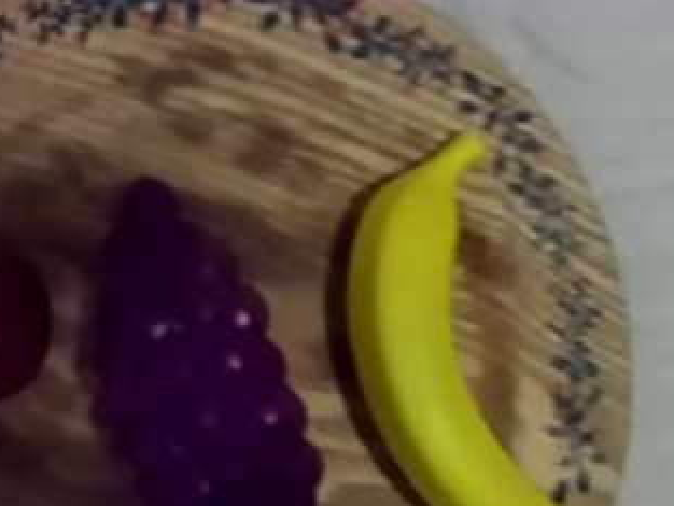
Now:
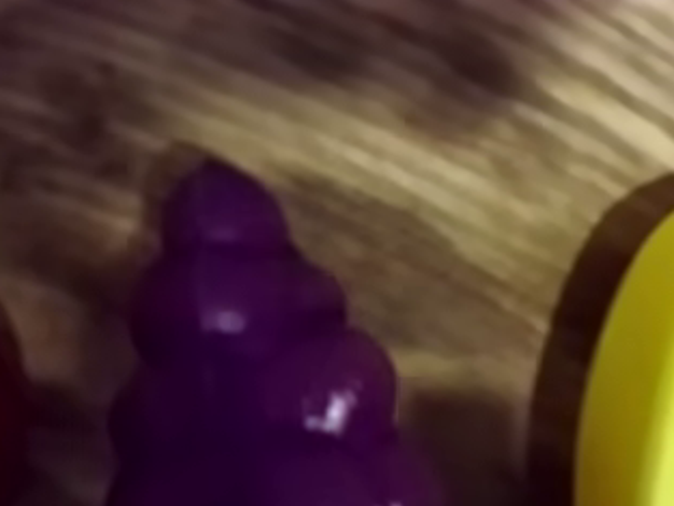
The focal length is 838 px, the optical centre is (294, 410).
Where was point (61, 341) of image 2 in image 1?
[62, 290]
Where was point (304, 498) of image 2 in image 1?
[198, 299]
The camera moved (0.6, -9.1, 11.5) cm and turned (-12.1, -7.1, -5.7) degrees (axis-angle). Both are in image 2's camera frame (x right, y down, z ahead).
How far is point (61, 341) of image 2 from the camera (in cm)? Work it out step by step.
Match in image 1: (62, 290)
Lens distortion: too large to triangulate
Depth ≈ 15.0 cm
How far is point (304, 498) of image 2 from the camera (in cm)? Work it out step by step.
Match in image 1: (198, 299)
Lens distortion: small
With the camera's turn undone = (198, 299) rotated by (12.1, 7.1, 5.7) degrees = (321, 108)
Shift in y = 108 - 498 = -390 px
Pixels from centre = 108 - 410 = -302 px
Depth = (focal length · move down - pixels from centre · move ahead) / shift = (838 · (-9.1) - (-302) · 11.5) / (-390) = (-7625.8 - (-3473)) / (-390) = -4152.8 / (-390) = 10.6 cm
